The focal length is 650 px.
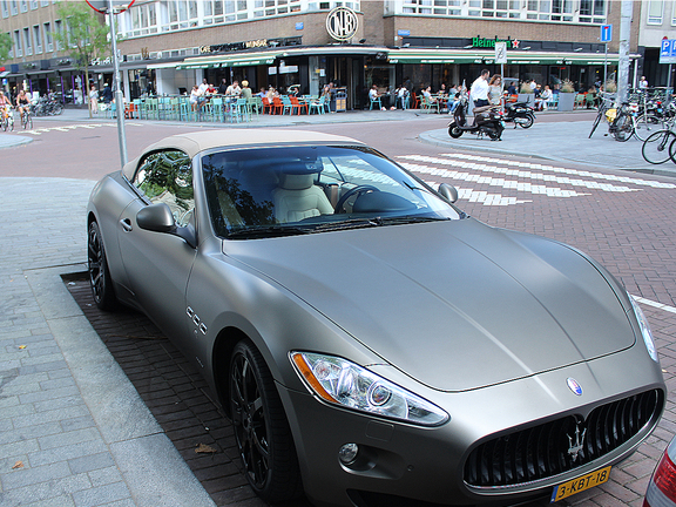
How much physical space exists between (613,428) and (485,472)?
576 mm

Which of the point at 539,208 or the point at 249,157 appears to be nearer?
the point at 249,157

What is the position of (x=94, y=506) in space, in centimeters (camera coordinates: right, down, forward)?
(-100, 104, 264)

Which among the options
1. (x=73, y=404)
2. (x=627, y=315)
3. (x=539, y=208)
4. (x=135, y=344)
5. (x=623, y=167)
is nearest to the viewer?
(x=627, y=315)

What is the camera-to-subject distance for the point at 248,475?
275cm

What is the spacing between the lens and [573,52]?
154 ft

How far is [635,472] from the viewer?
115 inches

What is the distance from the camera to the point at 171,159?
420cm

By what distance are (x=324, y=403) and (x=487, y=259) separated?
1245mm

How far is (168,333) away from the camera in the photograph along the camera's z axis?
3.72 m

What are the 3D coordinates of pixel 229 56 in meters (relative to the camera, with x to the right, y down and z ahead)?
(-6.72, -12.16, 39.99)

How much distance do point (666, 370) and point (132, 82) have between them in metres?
53.2

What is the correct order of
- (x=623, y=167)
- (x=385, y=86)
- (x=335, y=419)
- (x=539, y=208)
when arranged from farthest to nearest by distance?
(x=385, y=86) > (x=623, y=167) > (x=539, y=208) > (x=335, y=419)

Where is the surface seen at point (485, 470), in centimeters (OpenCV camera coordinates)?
(50, 73, 219)

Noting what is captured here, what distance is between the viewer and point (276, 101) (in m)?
33.8

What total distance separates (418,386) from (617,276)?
14.2 ft

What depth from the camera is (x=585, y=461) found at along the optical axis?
2.34 m

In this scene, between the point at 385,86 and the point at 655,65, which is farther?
the point at 655,65

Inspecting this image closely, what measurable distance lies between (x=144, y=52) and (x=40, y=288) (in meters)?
47.0

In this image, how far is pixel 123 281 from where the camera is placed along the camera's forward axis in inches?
176

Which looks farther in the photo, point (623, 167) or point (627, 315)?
point (623, 167)

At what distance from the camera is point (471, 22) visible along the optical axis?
4220cm

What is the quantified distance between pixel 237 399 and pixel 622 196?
8815 millimetres
